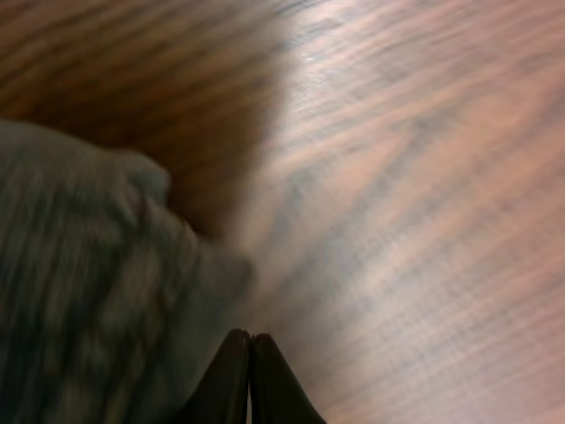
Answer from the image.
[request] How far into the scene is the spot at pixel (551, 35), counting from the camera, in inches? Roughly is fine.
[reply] 4 in
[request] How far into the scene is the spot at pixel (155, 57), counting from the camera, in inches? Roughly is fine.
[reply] 3 in
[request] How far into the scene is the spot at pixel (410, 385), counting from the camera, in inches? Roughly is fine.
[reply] 5 in
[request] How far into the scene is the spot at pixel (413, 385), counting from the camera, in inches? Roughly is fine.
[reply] 5 in
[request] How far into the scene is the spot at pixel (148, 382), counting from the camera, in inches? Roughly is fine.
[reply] 4 in
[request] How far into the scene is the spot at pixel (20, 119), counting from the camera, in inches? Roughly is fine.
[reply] 3 in
